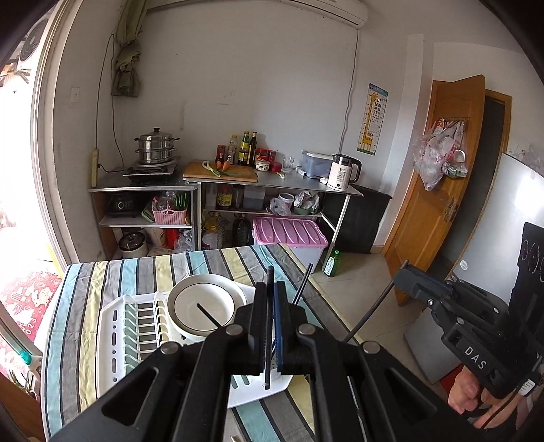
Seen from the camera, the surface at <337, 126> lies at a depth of 154.1 centimeters.
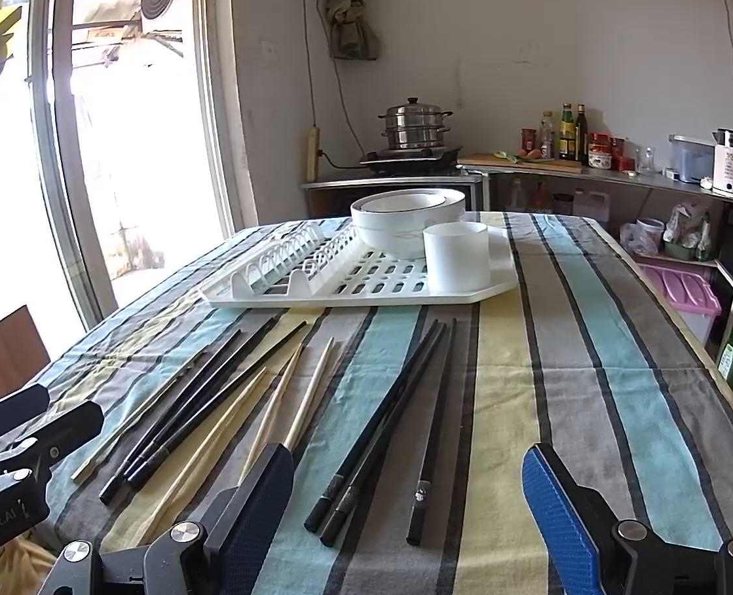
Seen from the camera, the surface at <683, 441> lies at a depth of 19.0 centimeters.
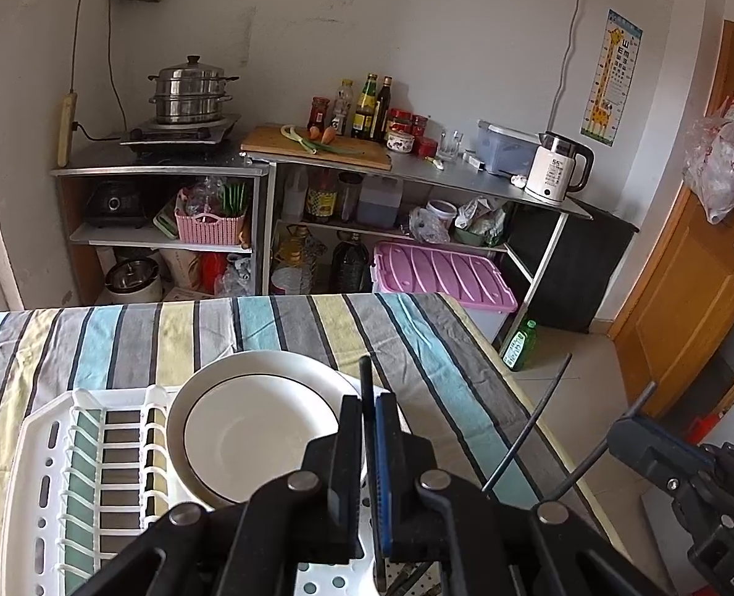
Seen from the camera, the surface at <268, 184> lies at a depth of 106.1 centimeters.
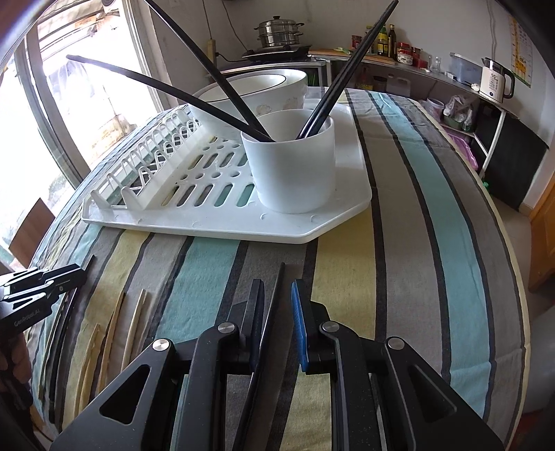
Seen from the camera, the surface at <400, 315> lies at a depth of 11.5 centimeters.
